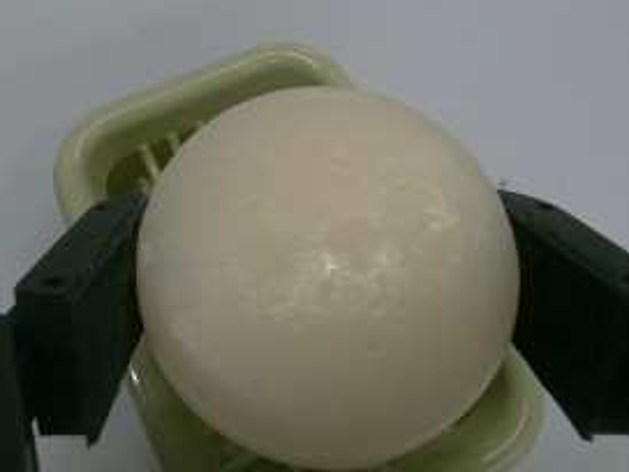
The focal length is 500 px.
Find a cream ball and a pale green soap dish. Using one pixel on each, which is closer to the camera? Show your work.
Cream ball: pixel (329, 257), depth ≈ 7.2 cm
Pale green soap dish: pixel (128, 137), depth ≈ 13.9 cm
Compare the depths: 7.2 < 13.9
Closer: cream ball
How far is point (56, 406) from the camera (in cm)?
6.9
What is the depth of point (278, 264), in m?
0.073
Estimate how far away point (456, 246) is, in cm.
7.6
